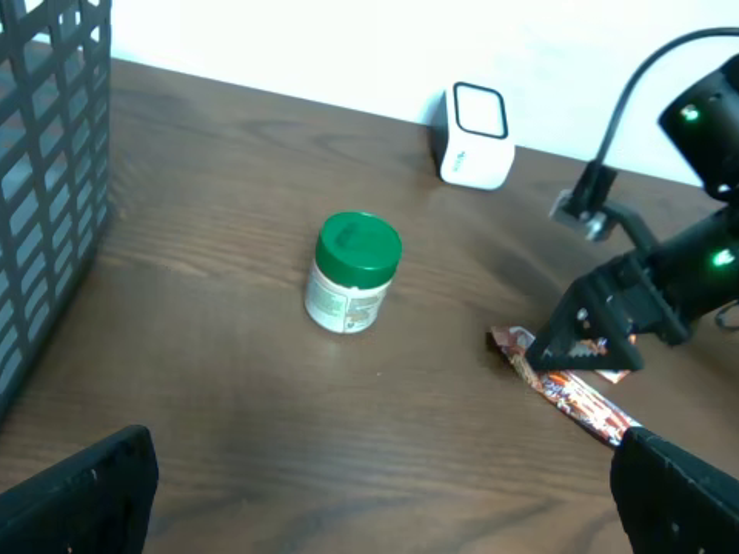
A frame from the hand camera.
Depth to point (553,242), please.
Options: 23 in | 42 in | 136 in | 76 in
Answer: 23 in
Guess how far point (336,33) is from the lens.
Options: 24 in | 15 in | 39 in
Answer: 24 in
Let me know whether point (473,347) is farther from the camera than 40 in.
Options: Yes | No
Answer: No
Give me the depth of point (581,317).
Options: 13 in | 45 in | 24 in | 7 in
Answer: 13 in
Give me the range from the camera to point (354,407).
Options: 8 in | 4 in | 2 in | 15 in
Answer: 15 in
